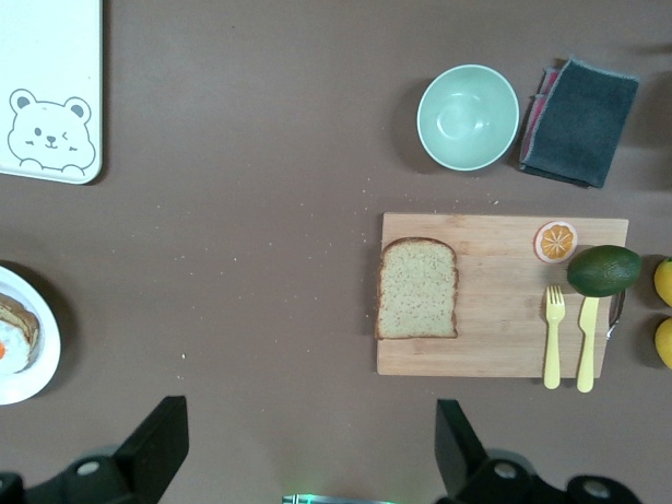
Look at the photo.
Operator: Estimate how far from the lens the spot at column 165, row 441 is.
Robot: About 5.2 inches.
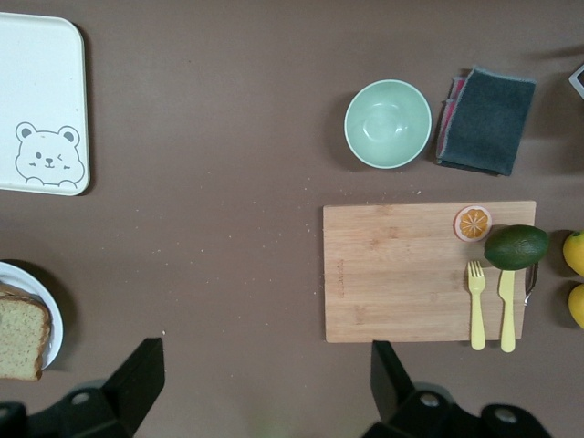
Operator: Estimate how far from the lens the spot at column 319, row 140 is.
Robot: About 21.6 inches.
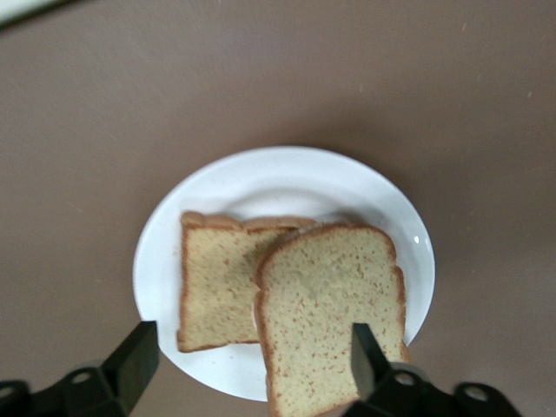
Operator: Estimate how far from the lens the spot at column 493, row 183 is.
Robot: About 10.2 inches.
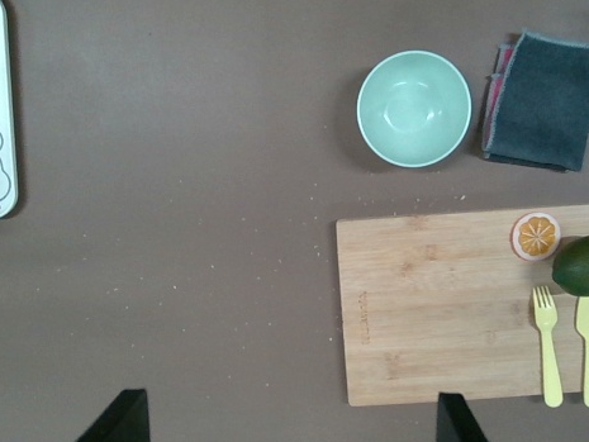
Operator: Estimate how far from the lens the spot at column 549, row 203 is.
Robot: About 22.0 inches.
